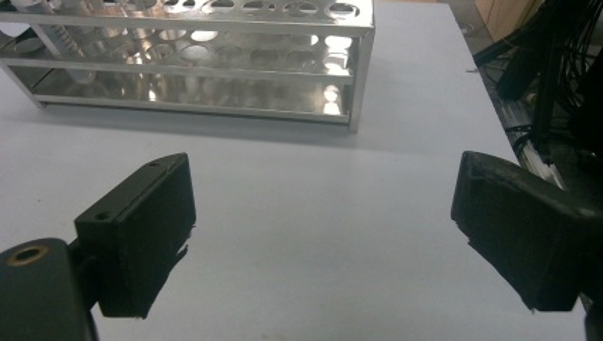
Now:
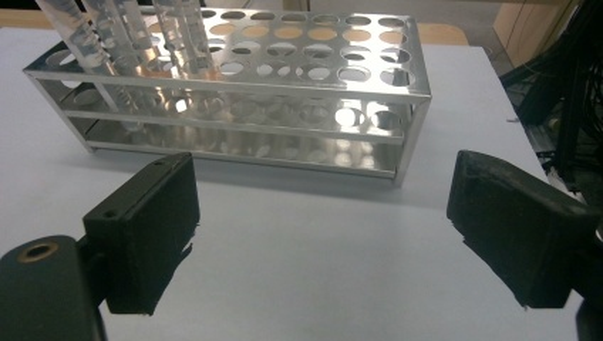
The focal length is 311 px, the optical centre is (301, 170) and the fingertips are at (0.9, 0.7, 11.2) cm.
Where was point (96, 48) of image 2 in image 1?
out of view
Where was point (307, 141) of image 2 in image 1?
[263, 86]
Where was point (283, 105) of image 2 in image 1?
[235, 46]
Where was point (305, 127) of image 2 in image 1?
[259, 69]
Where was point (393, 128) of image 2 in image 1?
[344, 68]
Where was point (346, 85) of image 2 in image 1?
[293, 20]
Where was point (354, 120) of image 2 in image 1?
[306, 59]
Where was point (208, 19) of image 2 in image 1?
out of view
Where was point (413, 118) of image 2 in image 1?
[359, 53]
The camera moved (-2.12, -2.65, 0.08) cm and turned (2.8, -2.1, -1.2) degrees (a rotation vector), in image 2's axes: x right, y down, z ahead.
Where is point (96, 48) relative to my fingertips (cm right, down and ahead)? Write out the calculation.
Match in image 1: out of view, so can't triangulate
Estimated depth ≈ 18.7 cm
Right of the camera ≈ -12.5 cm
Down from the camera ≈ -7.5 cm
From the fingertips = (right, down, depth) - fingertips = (-12.5, -7.5, 18.7) - (0.9, 0.7, 11.2) = (-13.4, -8.2, 7.5) cm
Between the fingers? no
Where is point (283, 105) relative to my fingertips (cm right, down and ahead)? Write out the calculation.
Match in image 1: (235, 46)
Lens distortion: small
With the camera's turn undone = (235, 46) rotated by (-2.8, 2.1, 1.2) degrees = (250, 63)
Disparity in y = 63 - 105 = -42 px
Pixels from centre = 63 - 170 = -107 px
Depth = (focal length * move down - pixels from centre * move ahead) / disparity = (311 * (-2.65) - (-107) * 0.08) / (-42) = (-824.15 - (-8.56)) / (-42) = -815.59 / (-42) = 19.4 cm
Right of the camera = (x - centre x) * depth / focal length = (283 - 301) * 19.4 / 311 = -1.1 cm
Down from the camera = (y - centre y) * depth / focal length = (105 - 170) * 19.4 / 311 = -4.1 cm
From the fingertips = (right, down, depth) - fingertips = (-1.1, -4.1, 19.4) - (0.9, 0.7, 11.2) = (-2.0, -4.8, 8.2) cm
Between the fingers? no
